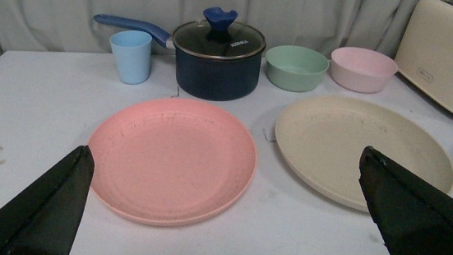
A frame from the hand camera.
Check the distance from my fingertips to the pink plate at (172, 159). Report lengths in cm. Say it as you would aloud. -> thirty-seven centimetres
